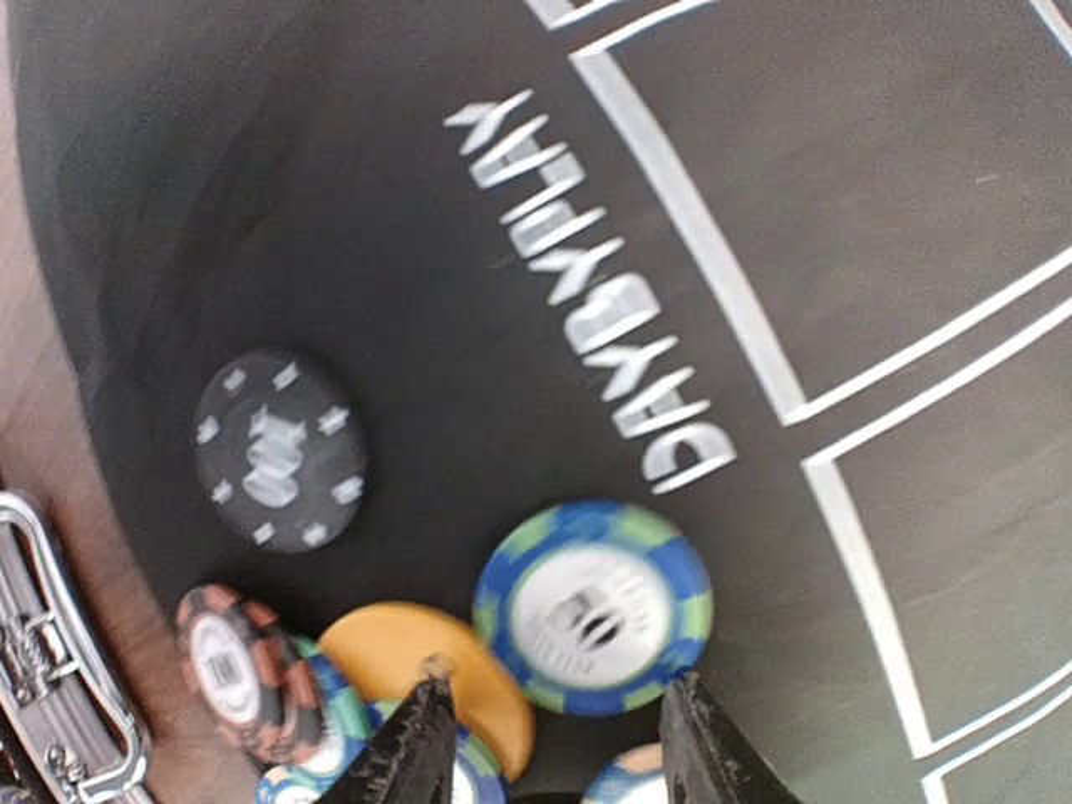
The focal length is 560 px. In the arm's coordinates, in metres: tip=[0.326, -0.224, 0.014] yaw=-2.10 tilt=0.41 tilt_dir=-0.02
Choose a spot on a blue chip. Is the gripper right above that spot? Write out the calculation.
Blue chip: pixel (590, 608)
Going straight down, the gripper lands at: (556, 706)
Offset right in the image ~ 0.005 m
Offset up in the image ~ 0.021 m
Image right, in the arm's axes = (cos(yaw), sin(yaw)) = (cos(-2.10), sin(-2.10)) = (-0.505, -0.863)
Image up, in the arm's axes = (-sin(yaw), cos(yaw)) = (0.863, -0.505)
Move = offset right * image right + offset up * image up = 0.005 * (-0.505, -0.863) + 0.021 * (0.863, -0.505) = (0.016, -0.015) m
New position = tip + move = (0.326, -0.224) + (0.016, -0.015) = (0.342, -0.239) m
Distance to move = sqrt(0.016**2 + (-0.015)**2) = 0.022 m
Lined up (within 0.02 m)? 0.022 >= 0.02, so no
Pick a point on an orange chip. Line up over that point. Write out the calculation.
Orange chip: pixel (394, 644)
Going straight down, the gripper lands at: (556, 706)
Offset right in the image ~ -0.031 m
Offset up in the image ~ 0.010 m
Image right, in the arm's axes = (cos(yaw), sin(yaw)) = (cos(-2.10), sin(-2.10)) = (-0.505, -0.863)
Image up, in the arm's axes = (-sin(yaw), cos(yaw)) = (0.863, -0.505)
Move = offset right * image right + offset up * image up = -0.031 * (-0.505, -0.863) + 0.010 * (0.863, -0.505) = (0.024, 0.022) m
New position = tip + move = (0.326, -0.224) + (0.024, 0.022) = (0.350, -0.202) m
Distance to move = sqrt(0.024**2 + 0.022**2) = 0.033 m
Already lined up (within 0.02 m)? 0.033 >= 0.02, so no
